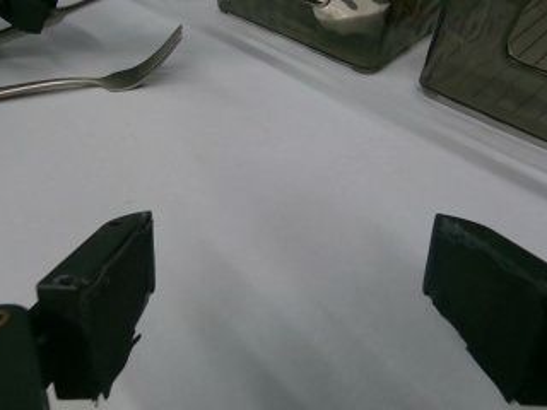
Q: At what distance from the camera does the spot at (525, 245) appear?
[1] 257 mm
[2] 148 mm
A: 2
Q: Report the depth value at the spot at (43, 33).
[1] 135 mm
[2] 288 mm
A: 2
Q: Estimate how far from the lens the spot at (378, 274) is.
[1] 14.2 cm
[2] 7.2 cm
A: 1
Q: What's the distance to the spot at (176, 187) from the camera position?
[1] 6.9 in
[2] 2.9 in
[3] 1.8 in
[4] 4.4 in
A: 1
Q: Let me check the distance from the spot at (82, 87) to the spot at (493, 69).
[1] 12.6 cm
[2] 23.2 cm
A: 2
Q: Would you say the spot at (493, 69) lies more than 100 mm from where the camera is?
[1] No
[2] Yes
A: 2
